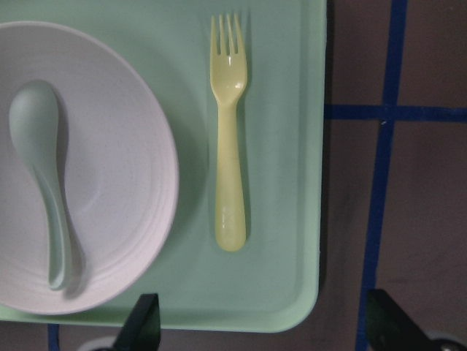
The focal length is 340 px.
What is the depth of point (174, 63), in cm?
23.0
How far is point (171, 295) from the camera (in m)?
0.25
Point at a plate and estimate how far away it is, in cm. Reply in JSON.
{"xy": [117, 164], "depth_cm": 23.8}
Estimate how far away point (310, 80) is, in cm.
22.1
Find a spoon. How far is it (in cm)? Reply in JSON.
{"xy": [34, 106], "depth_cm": 22.6}
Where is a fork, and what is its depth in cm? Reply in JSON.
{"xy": [228, 62], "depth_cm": 22.2}
